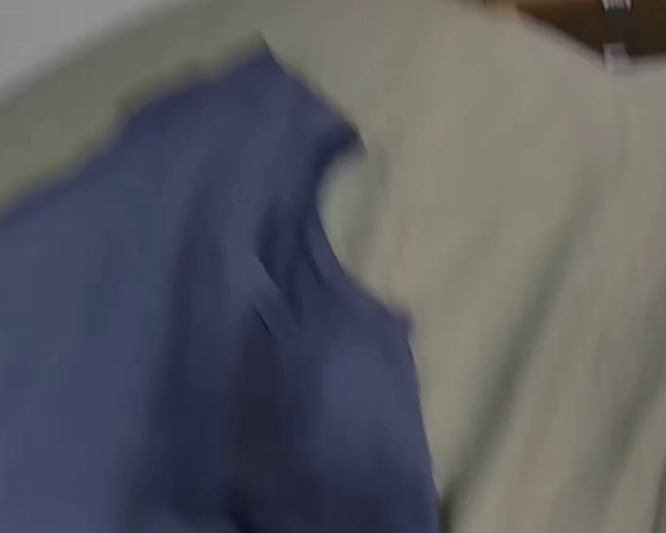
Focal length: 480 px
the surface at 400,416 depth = 0.206 m.
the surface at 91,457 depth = 0.227 m.
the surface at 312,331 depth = 0.247 m.
